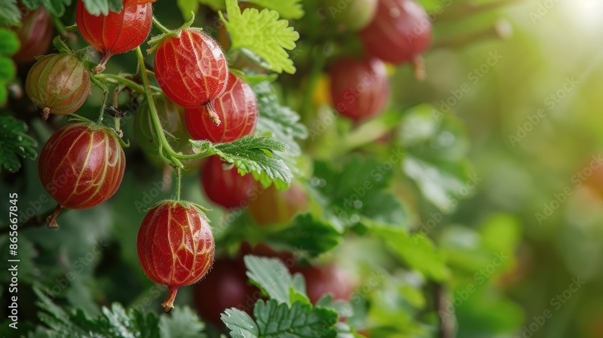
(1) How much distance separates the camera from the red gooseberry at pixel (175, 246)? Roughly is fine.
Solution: 19 cm.
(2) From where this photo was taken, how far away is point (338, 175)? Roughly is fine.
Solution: 28 cm.
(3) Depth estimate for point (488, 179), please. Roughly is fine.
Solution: 46 cm.
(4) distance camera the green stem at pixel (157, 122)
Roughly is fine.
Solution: 19 cm.
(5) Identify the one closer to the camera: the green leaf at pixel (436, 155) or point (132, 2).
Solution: Point (132, 2).
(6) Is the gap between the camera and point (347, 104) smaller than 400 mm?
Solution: Yes.
